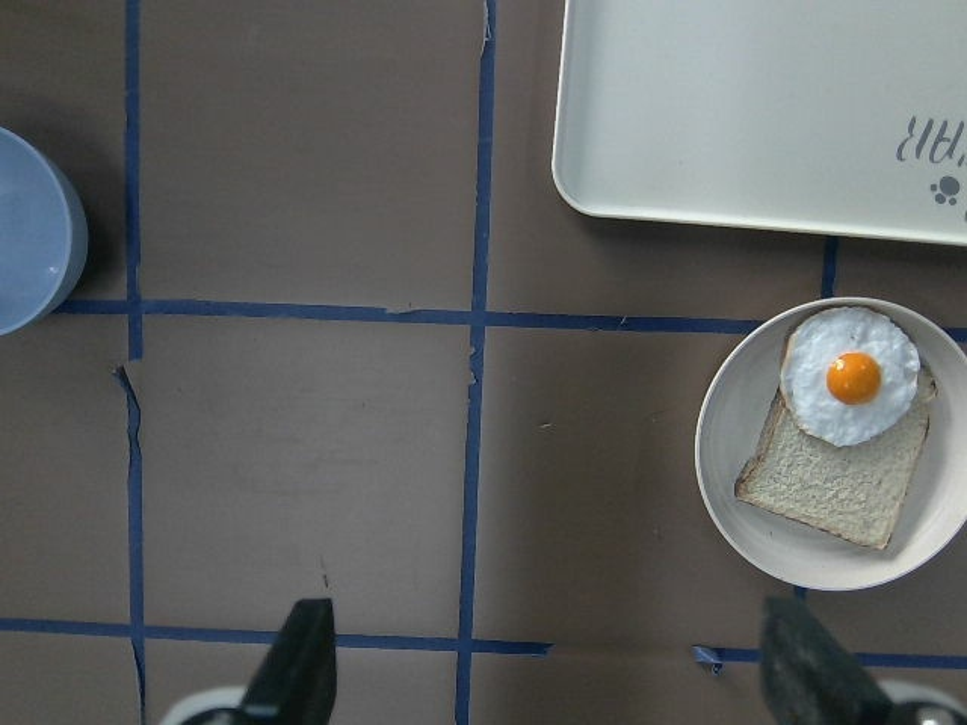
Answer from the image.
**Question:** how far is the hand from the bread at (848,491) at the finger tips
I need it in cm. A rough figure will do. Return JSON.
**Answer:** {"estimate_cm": 39}

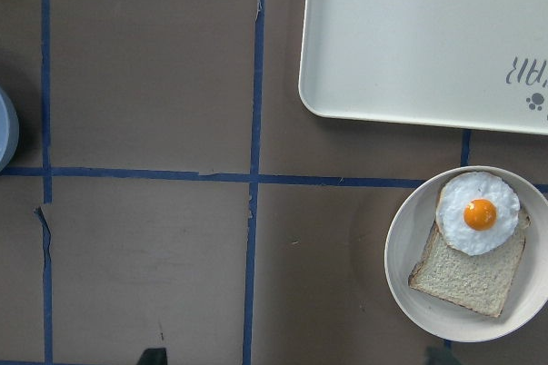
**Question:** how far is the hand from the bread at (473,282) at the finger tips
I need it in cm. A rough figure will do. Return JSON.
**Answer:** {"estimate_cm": 39}

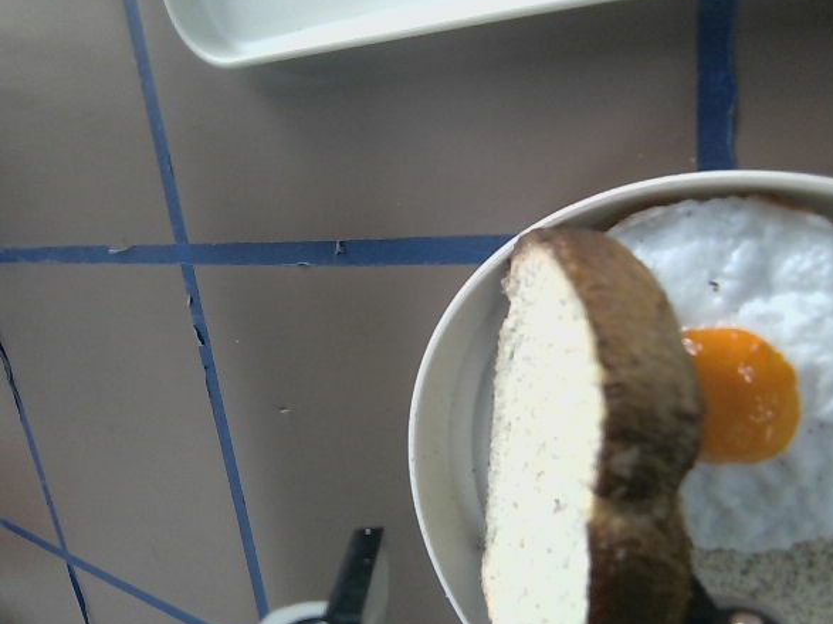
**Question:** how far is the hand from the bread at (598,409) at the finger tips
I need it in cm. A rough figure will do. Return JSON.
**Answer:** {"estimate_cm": 8}

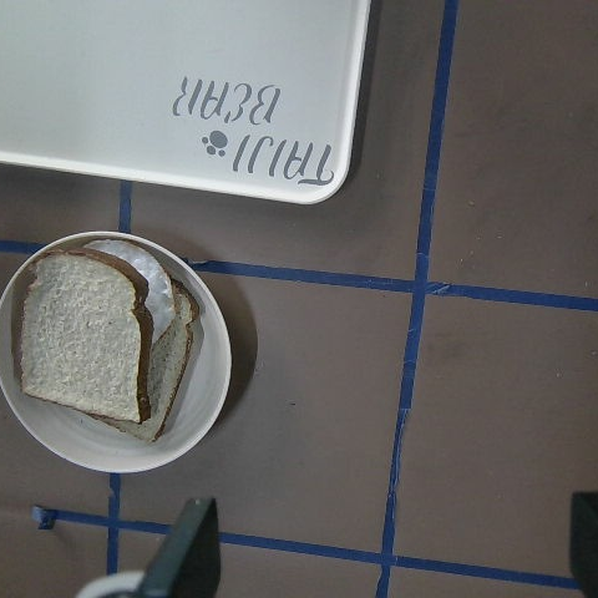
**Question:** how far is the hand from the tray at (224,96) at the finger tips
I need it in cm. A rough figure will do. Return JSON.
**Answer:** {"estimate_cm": 38}

